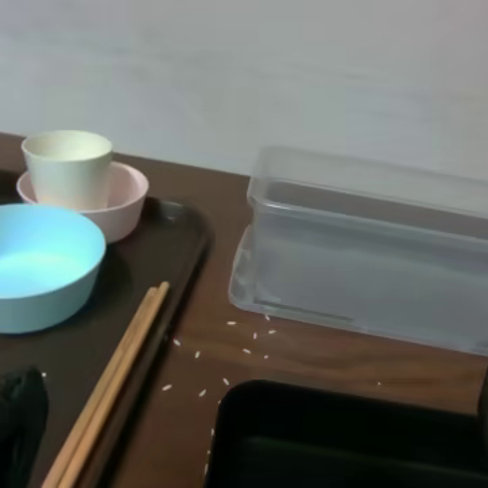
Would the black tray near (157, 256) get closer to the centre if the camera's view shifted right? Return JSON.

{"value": "no"}

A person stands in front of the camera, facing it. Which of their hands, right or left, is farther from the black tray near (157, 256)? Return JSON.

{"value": "left"}

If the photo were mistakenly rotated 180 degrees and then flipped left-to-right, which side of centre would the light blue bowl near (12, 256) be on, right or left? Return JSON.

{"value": "left"}

